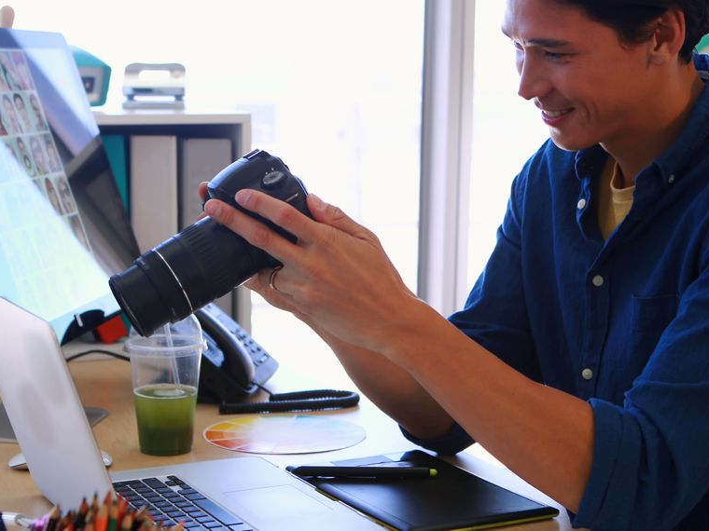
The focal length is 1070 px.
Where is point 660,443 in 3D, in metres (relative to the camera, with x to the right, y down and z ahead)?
(0.27, 0.16, 0.93)

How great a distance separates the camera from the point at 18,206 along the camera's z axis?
1.29 meters

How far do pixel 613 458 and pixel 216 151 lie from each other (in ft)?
3.55

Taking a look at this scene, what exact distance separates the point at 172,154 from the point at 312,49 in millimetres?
1064

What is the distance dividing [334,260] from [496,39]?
2.14m

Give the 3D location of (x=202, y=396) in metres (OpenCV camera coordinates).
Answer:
(-0.19, 0.17, 1.38)

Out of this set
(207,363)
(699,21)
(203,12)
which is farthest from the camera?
(203,12)

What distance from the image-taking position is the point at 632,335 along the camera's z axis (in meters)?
1.11

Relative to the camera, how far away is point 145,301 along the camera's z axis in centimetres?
92

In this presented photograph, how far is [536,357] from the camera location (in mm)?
1310

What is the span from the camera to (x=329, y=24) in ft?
9.13

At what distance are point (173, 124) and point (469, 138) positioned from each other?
120 cm

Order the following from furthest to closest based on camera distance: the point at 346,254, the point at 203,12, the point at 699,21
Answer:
the point at 203,12
the point at 699,21
the point at 346,254

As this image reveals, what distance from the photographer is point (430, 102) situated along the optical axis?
2924mm

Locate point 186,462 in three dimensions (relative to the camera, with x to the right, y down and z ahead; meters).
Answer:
(-0.18, 0.21, 1.13)

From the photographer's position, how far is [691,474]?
0.92m

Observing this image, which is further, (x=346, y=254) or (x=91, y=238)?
(x=91, y=238)

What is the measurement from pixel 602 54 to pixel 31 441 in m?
0.65

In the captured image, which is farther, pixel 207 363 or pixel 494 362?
pixel 207 363

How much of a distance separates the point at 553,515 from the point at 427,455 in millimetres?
193

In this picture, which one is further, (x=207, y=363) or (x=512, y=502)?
(x=207, y=363)

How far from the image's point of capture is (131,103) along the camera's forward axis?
76.8 inches

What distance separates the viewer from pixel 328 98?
287 centimetres
